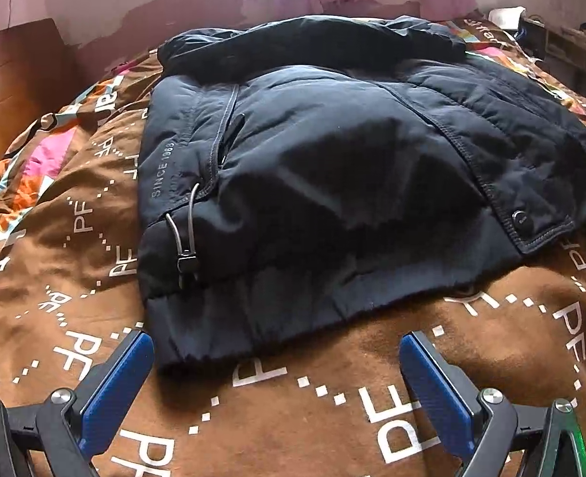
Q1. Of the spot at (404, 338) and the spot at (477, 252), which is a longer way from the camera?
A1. The spot at (477, 252).

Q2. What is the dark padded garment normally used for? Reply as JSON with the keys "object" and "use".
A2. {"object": "jacket", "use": "keeping a person warm in cold weather"}

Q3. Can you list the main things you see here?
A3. A dark jacket, a patterned brown blanket, gripper fingers, a wall

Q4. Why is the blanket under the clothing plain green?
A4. It isn't plain green; it's mostly brown with white letters and small squares.

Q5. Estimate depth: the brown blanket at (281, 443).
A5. 3.6 inches.

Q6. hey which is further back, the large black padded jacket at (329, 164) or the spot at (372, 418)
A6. The large black padded jacket at (329, 164).

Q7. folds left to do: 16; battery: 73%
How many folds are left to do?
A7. 16 folds

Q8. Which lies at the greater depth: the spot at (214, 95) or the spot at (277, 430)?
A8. The spot at (214, 95).

